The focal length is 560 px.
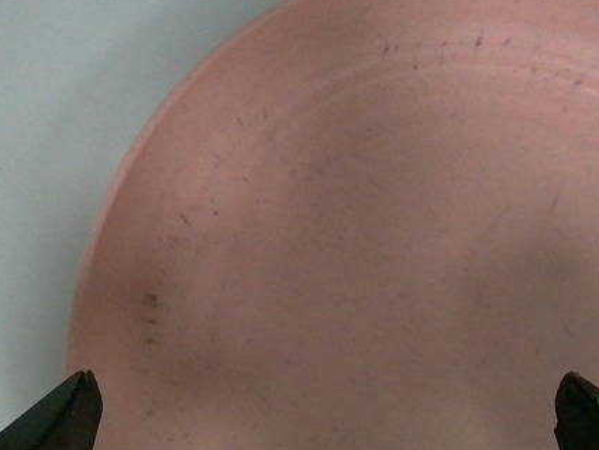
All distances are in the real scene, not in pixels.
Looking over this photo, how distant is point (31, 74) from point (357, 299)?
0.128m

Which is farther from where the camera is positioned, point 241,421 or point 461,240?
point 461,240

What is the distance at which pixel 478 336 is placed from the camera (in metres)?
0.161

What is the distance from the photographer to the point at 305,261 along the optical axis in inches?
6.43

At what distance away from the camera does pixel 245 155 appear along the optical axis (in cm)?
16.1

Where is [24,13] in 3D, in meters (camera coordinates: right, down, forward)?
(-0.093, -0.071, 0.188)

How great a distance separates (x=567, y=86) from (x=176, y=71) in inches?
4.82

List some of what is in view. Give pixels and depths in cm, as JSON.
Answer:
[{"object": "pink plate", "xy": [406, 280], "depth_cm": 16.4}]

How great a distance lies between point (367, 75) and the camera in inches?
6.75

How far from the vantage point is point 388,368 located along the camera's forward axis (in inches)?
6.19

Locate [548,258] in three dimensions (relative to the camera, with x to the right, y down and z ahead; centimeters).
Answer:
(7.3, 1.0, 16.9)

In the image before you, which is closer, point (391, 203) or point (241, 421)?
point (241, 421)

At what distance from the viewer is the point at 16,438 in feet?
0.250

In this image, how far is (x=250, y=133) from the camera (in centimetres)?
16.1

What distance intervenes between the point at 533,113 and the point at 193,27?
112 mm

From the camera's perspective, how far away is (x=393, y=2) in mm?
165

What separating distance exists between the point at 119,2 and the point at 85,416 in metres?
0.149

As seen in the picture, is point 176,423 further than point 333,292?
No
